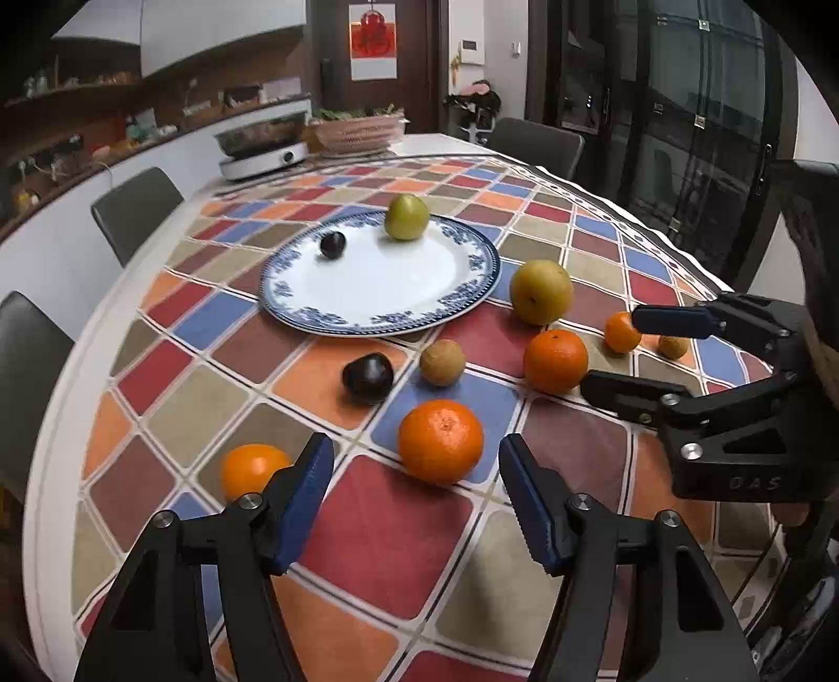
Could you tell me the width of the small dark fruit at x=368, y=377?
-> 28 mm.
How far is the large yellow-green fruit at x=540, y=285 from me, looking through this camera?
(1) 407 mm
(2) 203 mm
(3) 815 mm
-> 2
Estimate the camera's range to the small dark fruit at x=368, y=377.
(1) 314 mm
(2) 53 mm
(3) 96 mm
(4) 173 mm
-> 4
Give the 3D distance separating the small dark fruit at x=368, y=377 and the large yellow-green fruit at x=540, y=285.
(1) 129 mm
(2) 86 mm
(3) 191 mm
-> 1
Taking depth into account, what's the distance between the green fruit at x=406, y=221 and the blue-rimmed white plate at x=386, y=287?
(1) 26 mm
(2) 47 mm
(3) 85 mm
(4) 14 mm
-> 3
